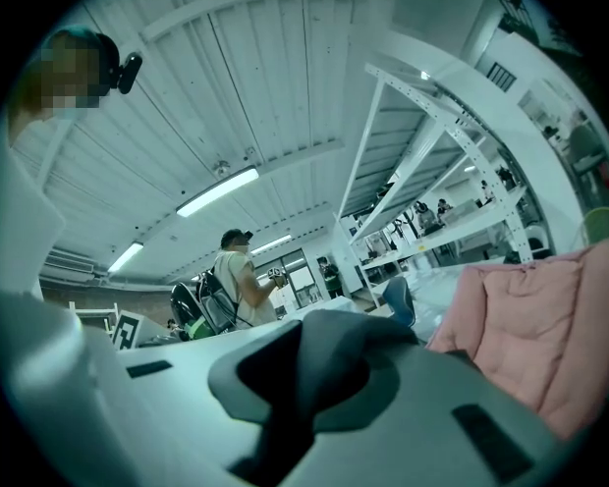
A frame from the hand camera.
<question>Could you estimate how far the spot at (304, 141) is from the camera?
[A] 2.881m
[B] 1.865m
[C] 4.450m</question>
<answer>B</answer>
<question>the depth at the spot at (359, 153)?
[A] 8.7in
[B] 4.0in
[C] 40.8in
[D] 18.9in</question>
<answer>C</answer>
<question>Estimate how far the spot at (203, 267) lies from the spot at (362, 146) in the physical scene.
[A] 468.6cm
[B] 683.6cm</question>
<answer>A</answer>
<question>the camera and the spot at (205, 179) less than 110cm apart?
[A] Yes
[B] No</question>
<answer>B</answer>
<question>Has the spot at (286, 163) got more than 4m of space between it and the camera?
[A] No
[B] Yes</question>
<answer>A</answer>
